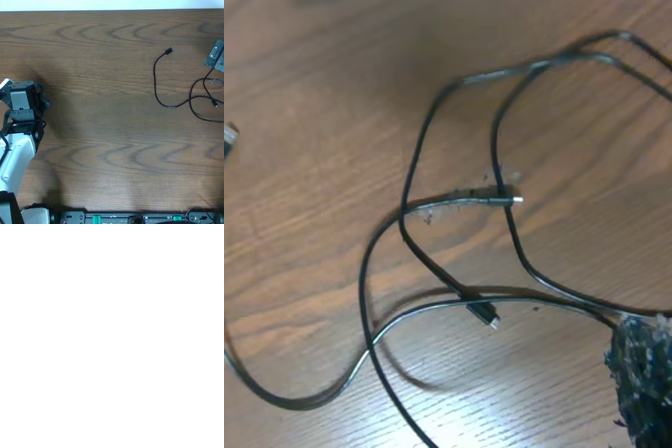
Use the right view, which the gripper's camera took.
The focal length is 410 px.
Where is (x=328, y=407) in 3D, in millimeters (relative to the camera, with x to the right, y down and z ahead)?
(-94, 143, 305)

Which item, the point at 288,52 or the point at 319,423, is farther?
the point at 288,52

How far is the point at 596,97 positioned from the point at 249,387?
1.159 ft

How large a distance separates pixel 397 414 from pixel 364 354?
0.169 ft

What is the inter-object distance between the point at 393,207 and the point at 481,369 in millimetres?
140

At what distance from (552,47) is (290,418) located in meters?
0.355

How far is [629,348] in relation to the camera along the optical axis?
8.5 centimetres

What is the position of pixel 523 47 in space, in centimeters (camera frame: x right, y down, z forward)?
(5.8, -13.8, 32.4)

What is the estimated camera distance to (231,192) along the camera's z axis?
31.7cm

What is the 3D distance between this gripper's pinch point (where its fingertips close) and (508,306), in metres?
0.224

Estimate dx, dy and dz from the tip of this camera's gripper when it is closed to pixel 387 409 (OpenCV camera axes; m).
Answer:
(-0.035, 0.108, 0.211)

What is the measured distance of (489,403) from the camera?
304 millimetres

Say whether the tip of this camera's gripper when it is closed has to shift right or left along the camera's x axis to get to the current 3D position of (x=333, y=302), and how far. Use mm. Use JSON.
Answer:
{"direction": "left", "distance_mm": 80}

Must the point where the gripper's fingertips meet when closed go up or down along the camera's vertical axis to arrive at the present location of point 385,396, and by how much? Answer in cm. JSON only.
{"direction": "down", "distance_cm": 9.8}

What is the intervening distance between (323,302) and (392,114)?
161 millimetres

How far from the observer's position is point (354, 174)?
0.318m

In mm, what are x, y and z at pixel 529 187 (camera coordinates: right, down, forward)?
(61, -28, 316)

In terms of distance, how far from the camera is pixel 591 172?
316 mm

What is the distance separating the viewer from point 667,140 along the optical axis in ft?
1.037

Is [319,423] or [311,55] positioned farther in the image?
[311,55]

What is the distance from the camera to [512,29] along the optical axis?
1.067 ft

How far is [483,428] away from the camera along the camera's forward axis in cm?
30.3

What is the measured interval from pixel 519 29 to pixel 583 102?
0.077 meters

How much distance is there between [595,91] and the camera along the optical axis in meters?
0.320
